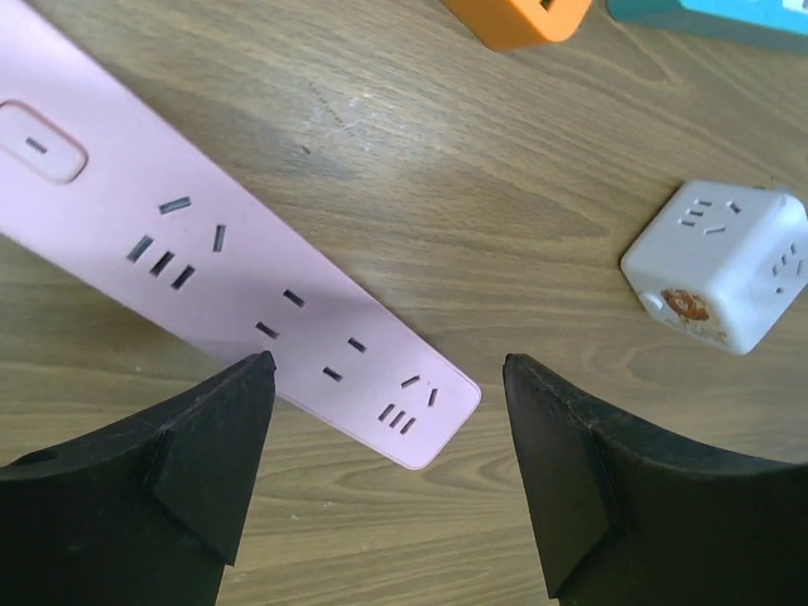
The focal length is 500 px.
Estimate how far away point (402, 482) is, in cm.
23.8
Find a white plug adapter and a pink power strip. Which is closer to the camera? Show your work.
White plug adapter: pixel (716, 270), depth ≈ 20.8 cm
Pink power strip: pixel (107, 195), depth ≈ 11.5 cm
Compare the depths: 11.5 < 20.8
Closer: pink power strip
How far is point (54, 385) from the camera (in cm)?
15.4
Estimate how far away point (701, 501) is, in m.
0.05
